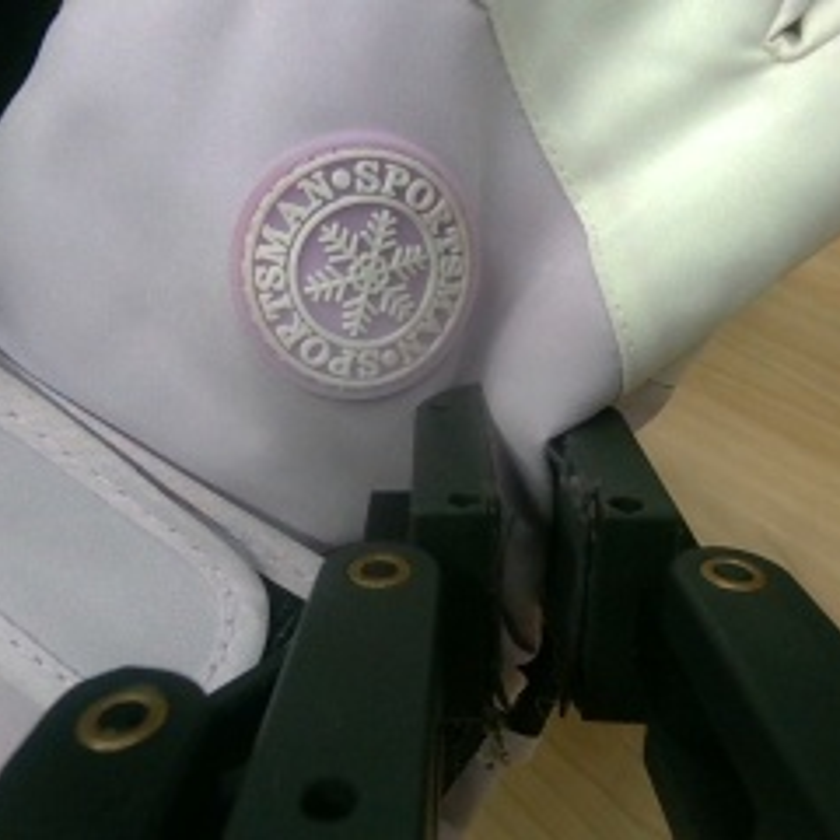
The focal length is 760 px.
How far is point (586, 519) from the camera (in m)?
0.08
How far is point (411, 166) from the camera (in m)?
0.09
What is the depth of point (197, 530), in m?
0.09
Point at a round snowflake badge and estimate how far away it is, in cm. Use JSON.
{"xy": [355, 267], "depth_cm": 9.0}
